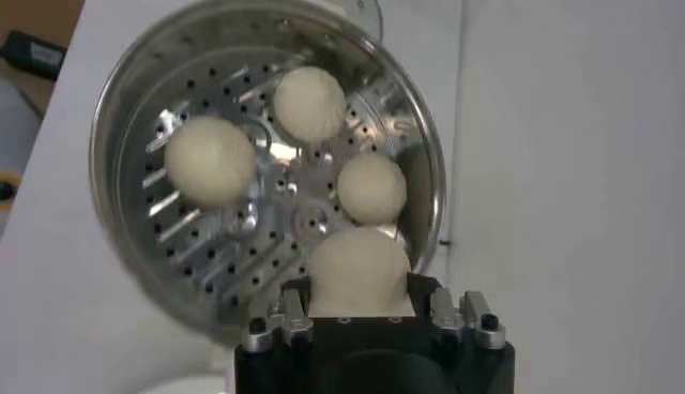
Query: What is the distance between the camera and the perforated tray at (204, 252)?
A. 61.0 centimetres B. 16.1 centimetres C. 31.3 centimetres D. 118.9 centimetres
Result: C
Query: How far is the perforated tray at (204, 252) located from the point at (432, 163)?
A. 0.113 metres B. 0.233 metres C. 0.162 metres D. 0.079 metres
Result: B
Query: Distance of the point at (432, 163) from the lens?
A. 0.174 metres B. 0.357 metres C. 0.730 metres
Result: B
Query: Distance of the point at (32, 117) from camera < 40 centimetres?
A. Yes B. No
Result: B
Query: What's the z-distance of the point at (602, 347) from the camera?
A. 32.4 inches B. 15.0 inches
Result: B
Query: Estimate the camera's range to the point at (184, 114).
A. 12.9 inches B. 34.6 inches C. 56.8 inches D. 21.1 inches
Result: A
